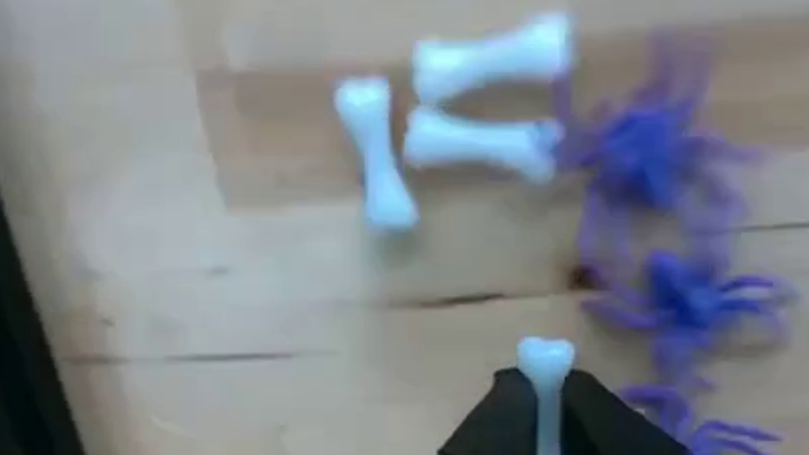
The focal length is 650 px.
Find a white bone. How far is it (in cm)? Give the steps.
Location: (527, 55)
Edges: (413, 74), (570, 43)
Size in pixels = √((570 - 413)² + (74 - 43)²) = 160 px
Actual size ≈ 2.4 cm
Depth = focal length × actual size / size in pixels = 650 × 2.4 / 160 = 9.8 cm
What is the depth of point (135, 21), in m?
0.107
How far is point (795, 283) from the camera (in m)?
0.097
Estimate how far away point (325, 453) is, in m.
0.125
